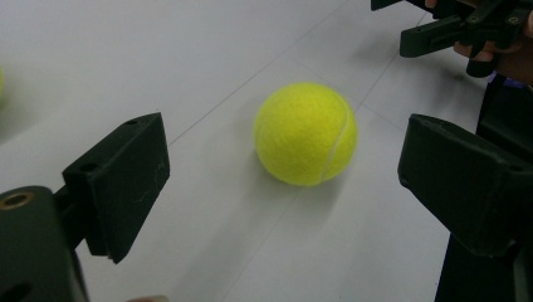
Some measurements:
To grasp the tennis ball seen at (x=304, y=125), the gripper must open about 6.2 cm.
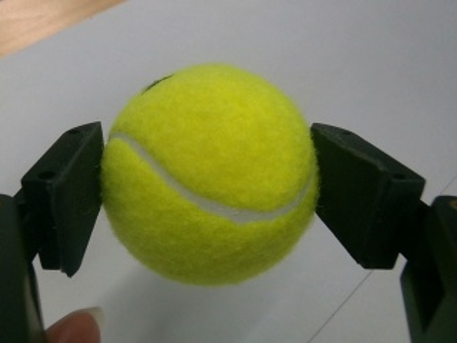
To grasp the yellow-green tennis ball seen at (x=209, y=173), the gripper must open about 6.7 cm.
